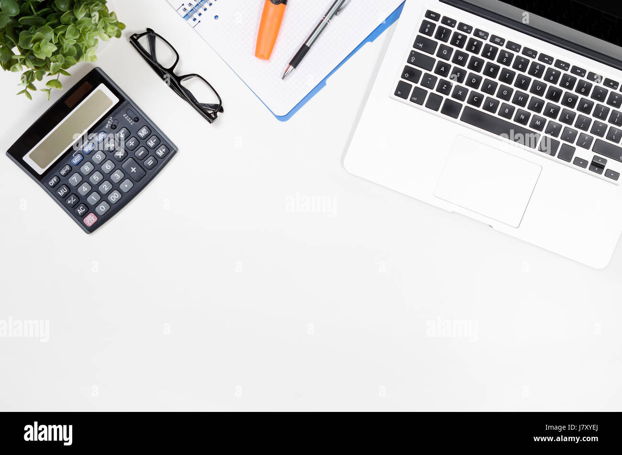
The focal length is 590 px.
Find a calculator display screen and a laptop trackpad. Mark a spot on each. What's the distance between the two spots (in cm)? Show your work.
Calculator display screen: at (71, 128), depth ≈ 67.9 cm
Laptop trackpad: at (487, 181), depth ≈ 68.0 cm
Offset in the image plane ≈ 48.7 cm
Depth offset = 68.0 - 67.9 = 0.1 cm
Distance = √(offset in the image plane² + depth offset²) = √(48.7² + 0.1²) = 48.7 cm
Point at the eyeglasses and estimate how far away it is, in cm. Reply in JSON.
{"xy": [175, 82], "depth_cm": 68.6}
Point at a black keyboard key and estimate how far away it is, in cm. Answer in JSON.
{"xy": [499, 127], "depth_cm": 66.5}
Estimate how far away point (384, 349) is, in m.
0.716
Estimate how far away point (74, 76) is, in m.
0.687
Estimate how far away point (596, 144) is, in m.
0.661
